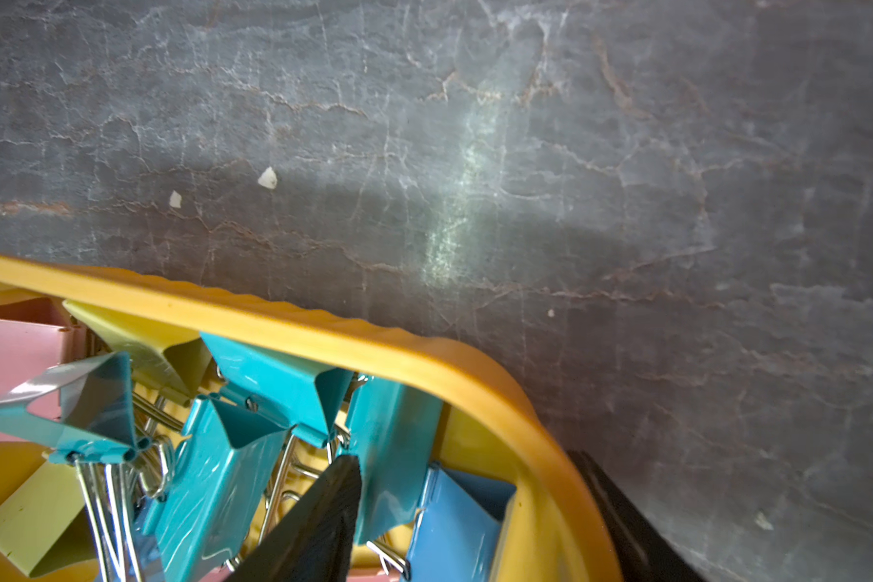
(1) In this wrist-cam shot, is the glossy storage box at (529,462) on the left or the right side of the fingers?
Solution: Pretty sure it's right.
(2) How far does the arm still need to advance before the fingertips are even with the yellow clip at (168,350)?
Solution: About 3.8 cm along the axis.
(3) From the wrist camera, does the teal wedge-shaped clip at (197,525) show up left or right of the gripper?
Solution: Easy: left.
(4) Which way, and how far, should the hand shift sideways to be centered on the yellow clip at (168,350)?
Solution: Something like 11.0 cm to the left.
